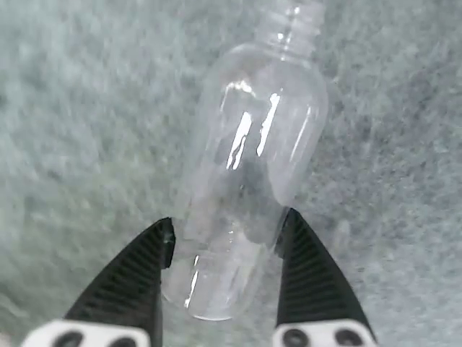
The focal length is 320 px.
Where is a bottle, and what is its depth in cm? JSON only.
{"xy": [262, 111], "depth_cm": 11.6}
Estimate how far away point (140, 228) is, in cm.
15.0
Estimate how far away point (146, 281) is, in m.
0.097
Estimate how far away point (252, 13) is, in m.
0.117
